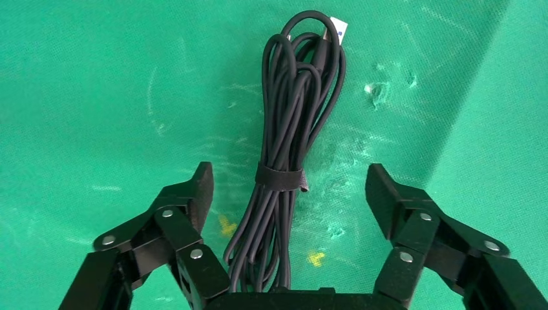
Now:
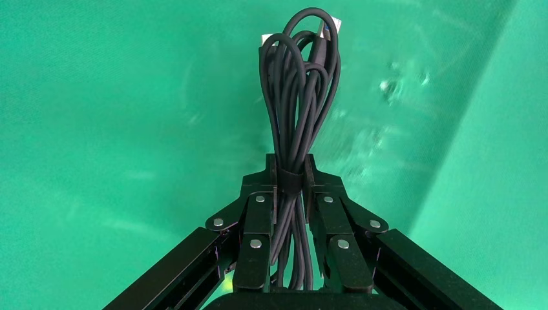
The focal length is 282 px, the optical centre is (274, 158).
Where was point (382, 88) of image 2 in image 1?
[367, 92]
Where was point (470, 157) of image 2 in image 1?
[461, 165]
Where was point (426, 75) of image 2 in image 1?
[414, 78]
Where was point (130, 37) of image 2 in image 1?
[89, 36]
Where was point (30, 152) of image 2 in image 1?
out of view
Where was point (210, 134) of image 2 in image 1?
[181, 143]
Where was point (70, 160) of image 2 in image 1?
[27, 172]
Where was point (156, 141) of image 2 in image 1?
[121, 151]
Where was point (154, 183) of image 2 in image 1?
[120, 196]
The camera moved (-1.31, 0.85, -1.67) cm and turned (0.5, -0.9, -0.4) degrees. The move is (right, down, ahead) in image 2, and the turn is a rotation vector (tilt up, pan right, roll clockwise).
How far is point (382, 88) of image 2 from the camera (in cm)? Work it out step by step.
Match in image 1: (367, 92)
Lens distortion: small
Without the rotation = (367, 92) rotated by (-0.5, 0.9, 0.4) degrees = (372, 95)
Shift in x = 372 - 382 = -10 px
Pixels from centre = 372 - 274 = 98 px
Depth = (focal length * move right - pixels from centre * move ahead) / shift = (282 * (-1.31) - 98 * (-1.67)) / (-10) = (-369.42 - (-163.66)) / (-10) = -205.76 / (-10) = 20.6 cm
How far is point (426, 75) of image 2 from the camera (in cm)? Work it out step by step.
Match in image 1: (414, 78)
Lens distortion: small
Without the rotation = (414, 78) rotated by (-0.5, 0.9, 0.4) degrees = (420, 81)
Shift in x = 420 - 426 = -6 px, too small to triangulate
Depth ~ 19.5 cm
